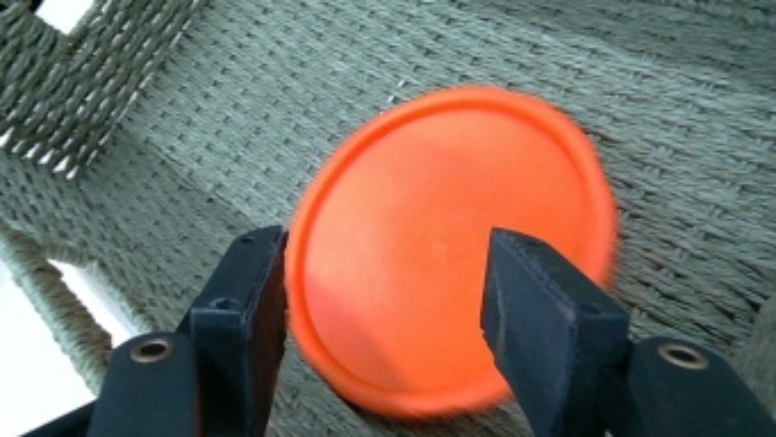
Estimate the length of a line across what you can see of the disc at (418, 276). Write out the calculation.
Real size ~ 14.9 cm
Endpoints: (328, 378), (563, 115)
Apparent size = sqrt((563 - 328)**2 + (378 - 115)**2) = 353 px
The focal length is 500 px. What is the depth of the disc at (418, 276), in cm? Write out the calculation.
Distance = focal length * real size / apparent size = 500 * 14.9 / 353 = 21.1 cm
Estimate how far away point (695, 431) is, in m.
0.05
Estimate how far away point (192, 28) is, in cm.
36.4
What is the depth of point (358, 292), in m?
0.23
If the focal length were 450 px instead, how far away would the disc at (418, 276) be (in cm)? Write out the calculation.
Distance = focal length * real size / apparent size = 450 * 14.9 / 353 = 19.0 cm
